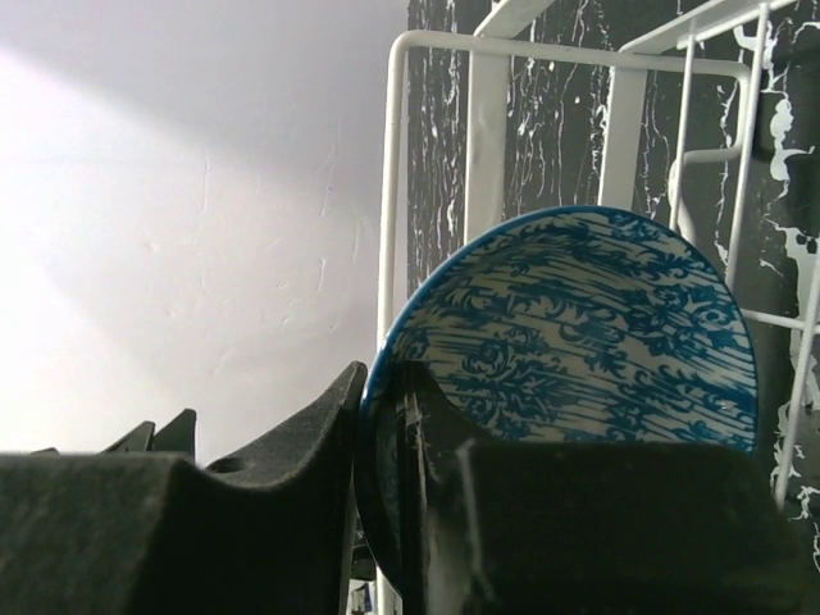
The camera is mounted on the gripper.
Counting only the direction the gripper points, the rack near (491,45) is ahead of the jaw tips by 4 inches.
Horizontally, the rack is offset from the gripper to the right.
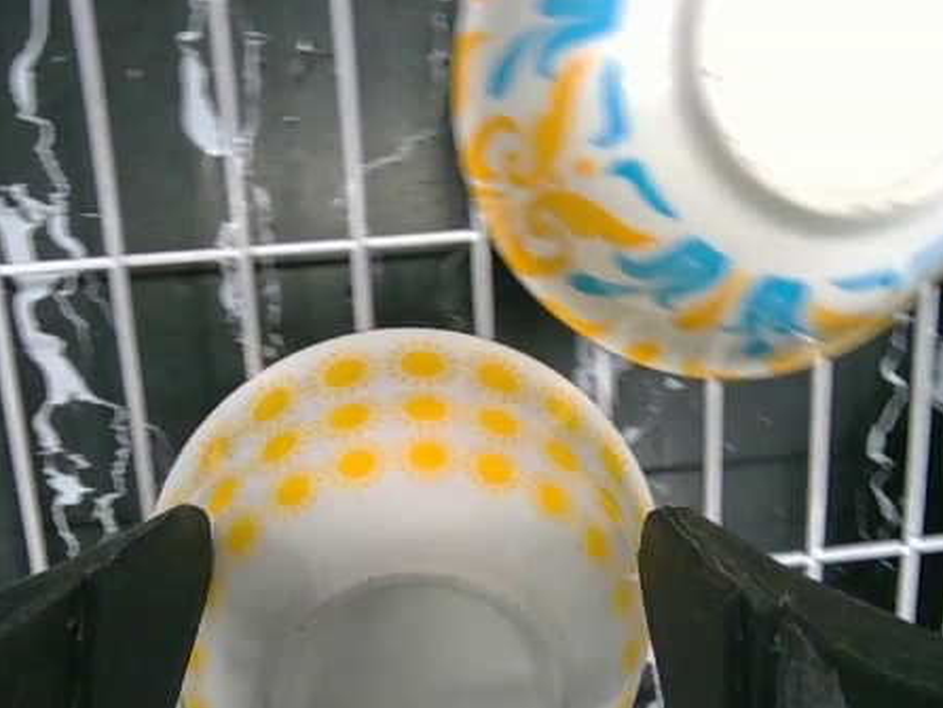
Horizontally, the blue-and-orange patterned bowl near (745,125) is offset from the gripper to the right.
